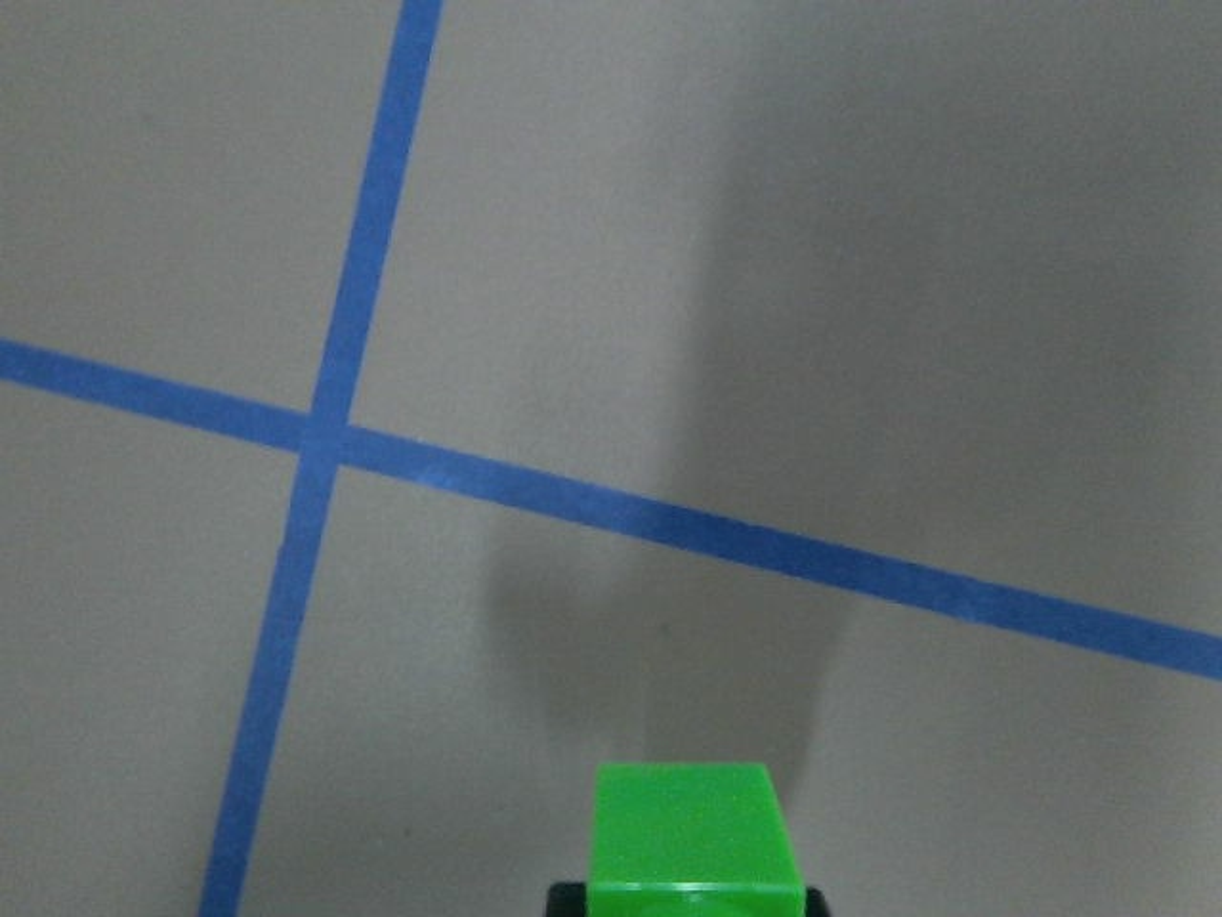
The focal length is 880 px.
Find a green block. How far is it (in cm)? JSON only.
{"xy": [692, 830], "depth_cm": 13.9}
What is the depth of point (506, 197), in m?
0.212
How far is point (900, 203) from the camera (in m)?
0.207
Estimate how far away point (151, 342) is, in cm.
21.9
